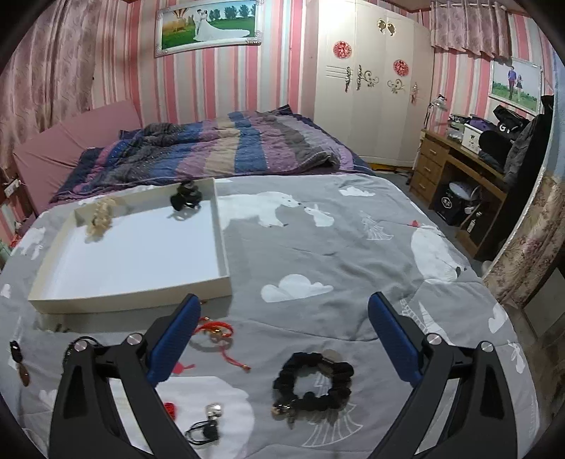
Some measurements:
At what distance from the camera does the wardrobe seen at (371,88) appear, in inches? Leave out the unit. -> 74.4
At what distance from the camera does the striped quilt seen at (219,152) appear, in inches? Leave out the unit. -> 47.4
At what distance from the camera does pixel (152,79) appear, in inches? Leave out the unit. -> 74.4
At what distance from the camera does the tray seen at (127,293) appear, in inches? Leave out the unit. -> 7.0
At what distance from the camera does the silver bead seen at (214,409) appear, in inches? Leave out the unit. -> 5.3
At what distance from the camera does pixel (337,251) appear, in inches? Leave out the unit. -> 11.6
